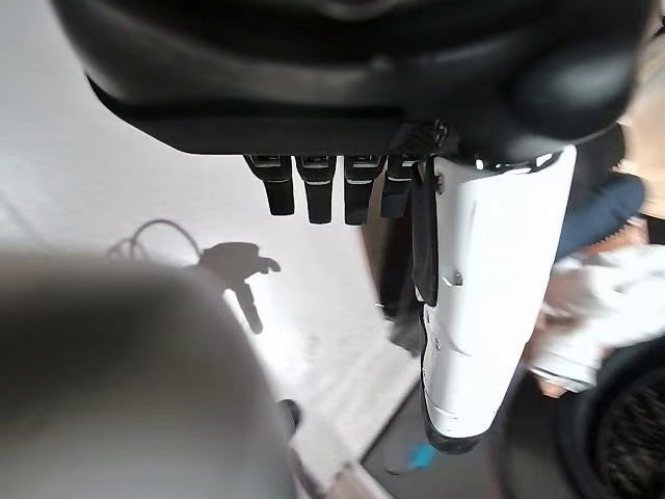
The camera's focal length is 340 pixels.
far object the point at (401,330) vs the point at (645,364):
The point at (401,330).
the point at (606,277) distance from lens:
0.385 m.
the white cloth camera distance:
0.375 m.
